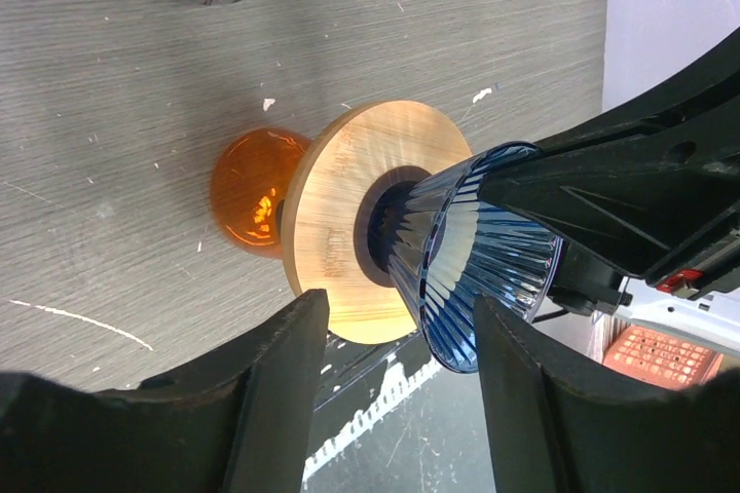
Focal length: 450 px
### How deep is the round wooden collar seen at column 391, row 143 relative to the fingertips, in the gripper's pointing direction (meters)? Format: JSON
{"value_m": 0.083}

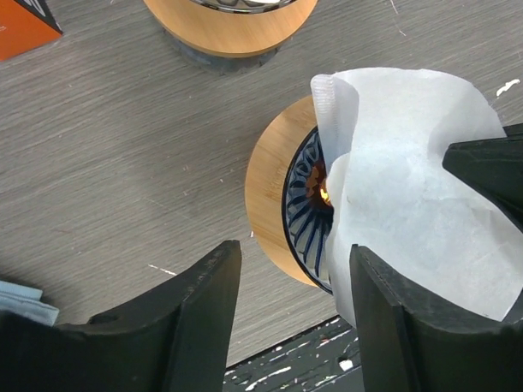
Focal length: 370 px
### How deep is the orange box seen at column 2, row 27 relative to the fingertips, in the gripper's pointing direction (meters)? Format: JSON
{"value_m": 0.167}

